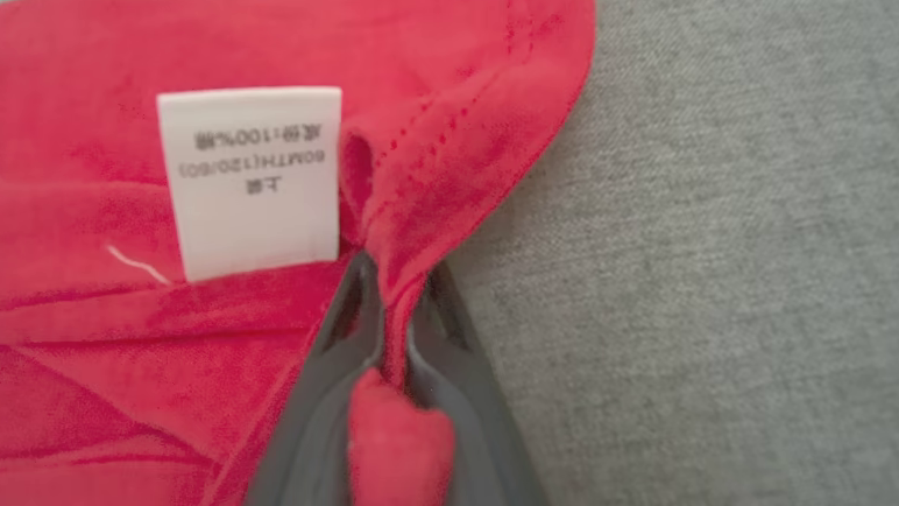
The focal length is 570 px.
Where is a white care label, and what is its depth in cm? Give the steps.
Location: (247, 138)
Opposite edges: (248, 89), (260, 268)
Size in pixels = √((260 − 248)² + (268 − 89)²) = 179 px
Physical size ≈ 3.1 cm
Depth = focal length × physical size ÷ size in pixels = 570 × 3.1 ÷ 179 = 9.9 cm
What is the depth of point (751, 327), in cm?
8.6
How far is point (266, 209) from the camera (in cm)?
9.7
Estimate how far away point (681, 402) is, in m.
0.084
